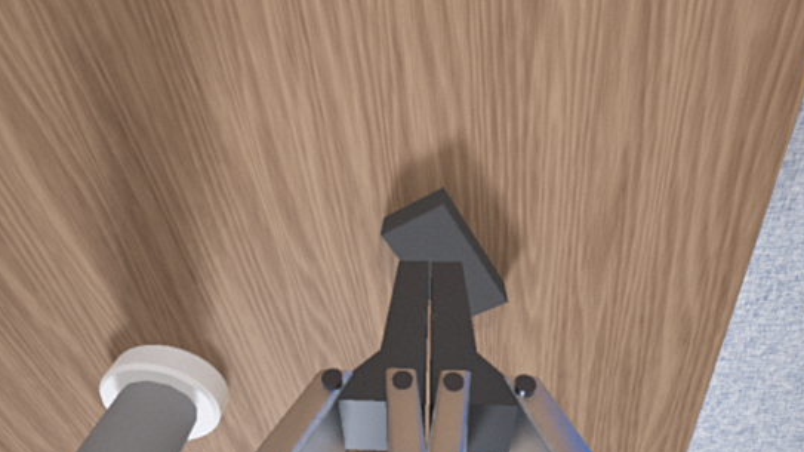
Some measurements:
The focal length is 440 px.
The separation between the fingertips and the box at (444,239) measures 11.3 centimeters.
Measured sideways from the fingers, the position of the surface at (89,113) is 18.7 centimeters to the left.
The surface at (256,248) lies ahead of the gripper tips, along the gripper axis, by 11.8 centimeters.
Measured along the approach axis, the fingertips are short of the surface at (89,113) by 12.1 centimeters.
